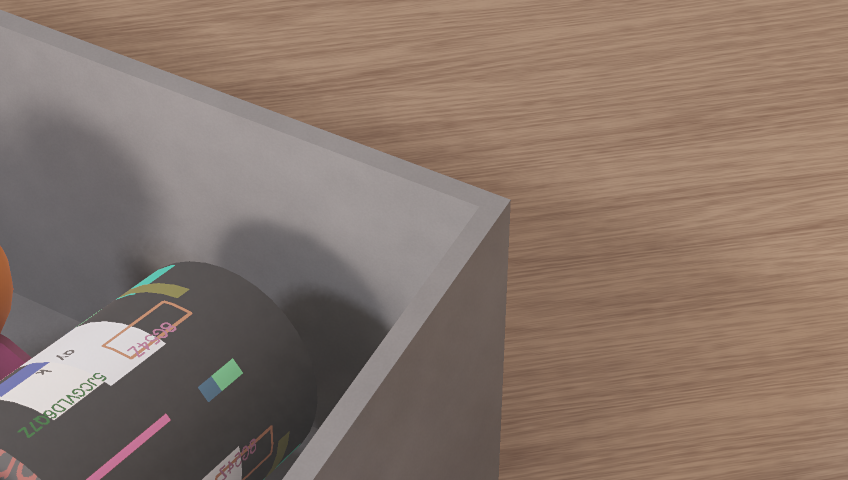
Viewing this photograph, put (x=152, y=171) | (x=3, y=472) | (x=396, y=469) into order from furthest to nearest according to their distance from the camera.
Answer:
(x=152, y=171), (x=396, y=469), (x=3, y=472)

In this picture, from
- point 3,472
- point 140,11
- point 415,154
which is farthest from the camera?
point 140,11

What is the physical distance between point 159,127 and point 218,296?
0.261ft

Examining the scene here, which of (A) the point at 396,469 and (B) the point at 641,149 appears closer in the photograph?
(A) the point at 396,469

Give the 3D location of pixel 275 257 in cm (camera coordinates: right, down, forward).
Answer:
(-5.5, 0.6, 57.1)

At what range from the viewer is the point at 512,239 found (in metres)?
0.716

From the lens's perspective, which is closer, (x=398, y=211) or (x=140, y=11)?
(x=398, y=211)

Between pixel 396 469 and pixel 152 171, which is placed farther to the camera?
pixel 152 171

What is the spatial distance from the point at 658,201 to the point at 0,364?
1.066 ft

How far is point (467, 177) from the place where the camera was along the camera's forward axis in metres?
0.745

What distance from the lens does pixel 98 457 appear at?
441 mm

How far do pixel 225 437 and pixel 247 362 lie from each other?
0.090 ft

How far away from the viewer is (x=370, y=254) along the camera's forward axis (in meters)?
0.540

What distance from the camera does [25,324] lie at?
0.680 metres

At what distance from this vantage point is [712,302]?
2.259 ft

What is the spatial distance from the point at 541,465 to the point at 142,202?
7.60 inches

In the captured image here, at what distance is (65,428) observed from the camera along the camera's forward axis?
442 millimetres

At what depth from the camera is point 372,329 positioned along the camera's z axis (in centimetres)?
57.1

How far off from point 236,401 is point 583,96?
1.155 feet

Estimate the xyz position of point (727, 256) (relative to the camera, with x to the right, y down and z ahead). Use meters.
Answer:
(0.140, 0.008, 0.708)

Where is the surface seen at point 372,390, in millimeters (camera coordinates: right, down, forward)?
(-15, 43, 444)

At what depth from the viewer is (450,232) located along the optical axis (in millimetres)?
510

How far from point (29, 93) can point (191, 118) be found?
0.260 ft
